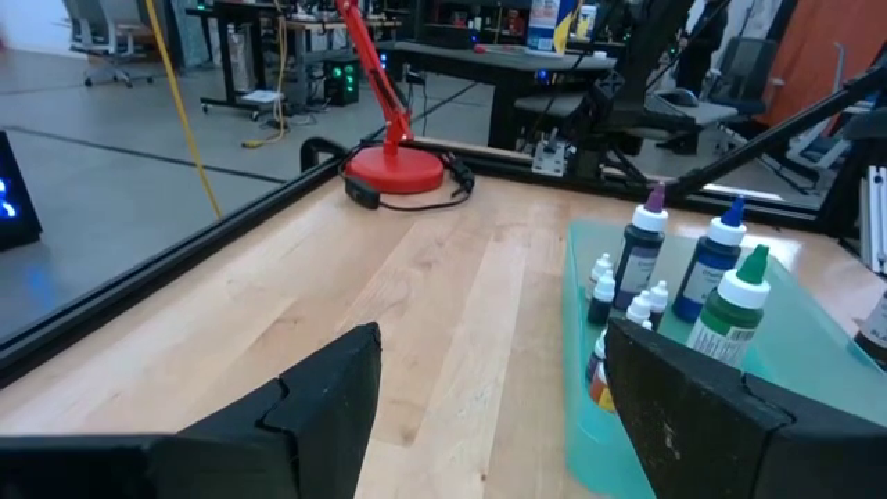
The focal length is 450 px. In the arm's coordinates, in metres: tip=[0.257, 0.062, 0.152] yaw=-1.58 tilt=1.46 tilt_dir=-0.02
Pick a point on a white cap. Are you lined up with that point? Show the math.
White cap: pixel (639, 309)
Spot straight below the gripper: below the picture
Error right in the picture ≈ 0.153 m
Error up in the picture ≈ 0.206 m
Picture right, in the arm's axes = (cos(yaw), sin(yaw)) = (cos(-1.58), sin(-1.58)) = (-0.009, -1.000)
Picture up, in the arm's axes = (-sin(yaw), cos(yaw)) = (1.000, -0.009)
Move = error right × picture right + error up × picture up = 0.153 × (-0.009, -1.000) + 0.206 × (1.000, -0.009) = (0.205, -0.155) m
Goal = tip + move = (0.257, 0.062) + (0.205, -0.155) = (0.462, -0.093) m
Distance to move = √(0.205² + (-0.155)²) = 0.257 m
Lined up (within 0.02 m)? 0.257 ≥ 0.02, so no
